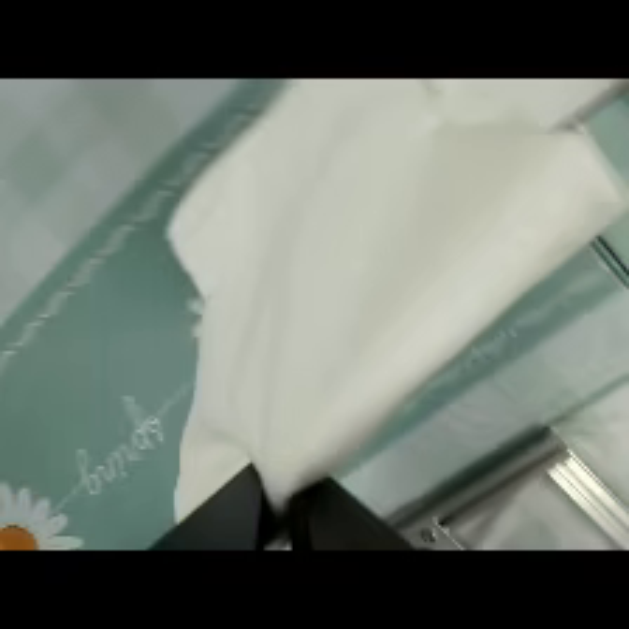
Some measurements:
camera depth of the point at 127,203	473 millimetres
point-to-point distance the point at 141,445–the point at 178,276	149 millimetres
measured depth of the point at 122,307	497 millimetres
camera range to the point at 178,276	479 millimetres
nearer to lens (the point at 141,445 / the point at 610,411)	The point at 610,411
the point at 183,138 camera range	453 millimetres
